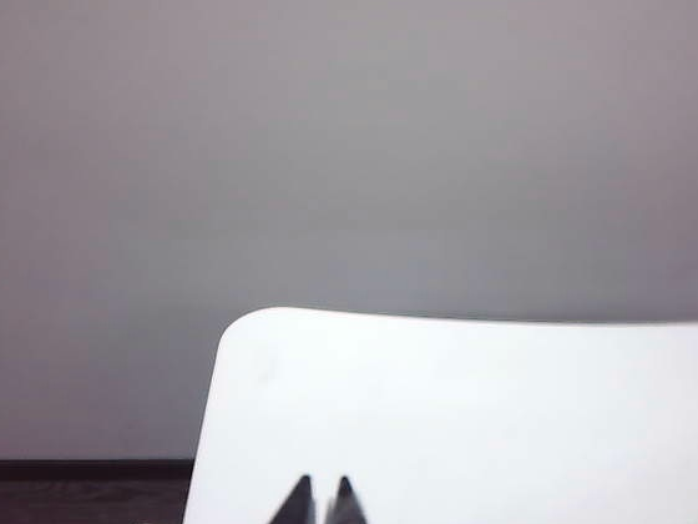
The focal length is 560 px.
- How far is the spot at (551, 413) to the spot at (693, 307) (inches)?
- ~27.8 in
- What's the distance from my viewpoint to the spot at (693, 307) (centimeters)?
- ~95.7 cm
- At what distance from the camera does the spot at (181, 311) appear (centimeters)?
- ~93.2 cm
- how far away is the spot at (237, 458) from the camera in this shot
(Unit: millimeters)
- ~373 mm
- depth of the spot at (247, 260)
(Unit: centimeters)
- ~87.8 cm
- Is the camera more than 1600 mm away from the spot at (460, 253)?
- no
